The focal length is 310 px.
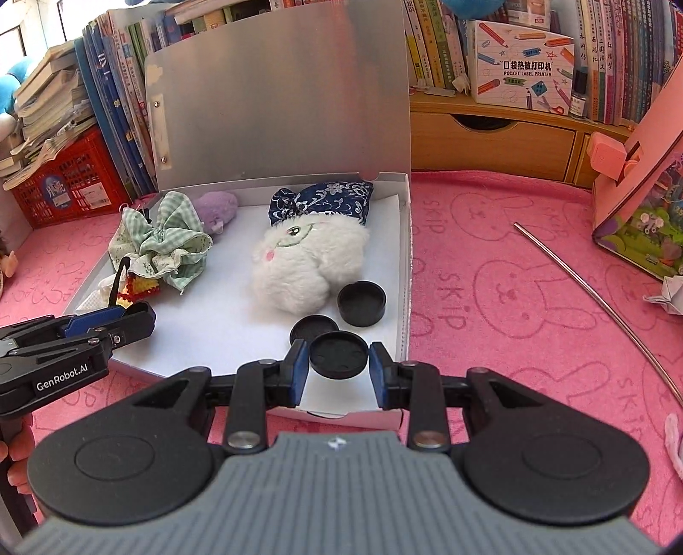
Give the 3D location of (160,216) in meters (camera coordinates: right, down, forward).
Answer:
(-0.175, -0.054, 0.276)

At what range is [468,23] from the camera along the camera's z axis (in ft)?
0.806

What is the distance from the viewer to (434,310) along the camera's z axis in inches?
8.80

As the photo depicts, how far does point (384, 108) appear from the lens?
27.7 cm

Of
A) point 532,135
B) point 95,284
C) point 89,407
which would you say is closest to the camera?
point 89,407

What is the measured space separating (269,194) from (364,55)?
17.7 cm

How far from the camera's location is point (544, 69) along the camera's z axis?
23.3 centimetres

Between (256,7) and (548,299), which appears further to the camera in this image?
(256,7)

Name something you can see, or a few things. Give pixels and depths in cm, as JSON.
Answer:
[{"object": "white plush toy", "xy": [307, 265], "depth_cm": 21.9}]

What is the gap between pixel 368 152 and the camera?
0.302 m

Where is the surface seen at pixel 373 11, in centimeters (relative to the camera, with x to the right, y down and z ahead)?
(3.4, -24.9, 22.8)

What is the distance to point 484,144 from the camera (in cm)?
30.6

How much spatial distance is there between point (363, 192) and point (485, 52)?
0.203 metres

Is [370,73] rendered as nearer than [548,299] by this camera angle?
No

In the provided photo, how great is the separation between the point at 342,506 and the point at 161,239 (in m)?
0.279

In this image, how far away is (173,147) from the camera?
0.334 meters

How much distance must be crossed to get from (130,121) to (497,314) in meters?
0.477

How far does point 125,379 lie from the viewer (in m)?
0.202
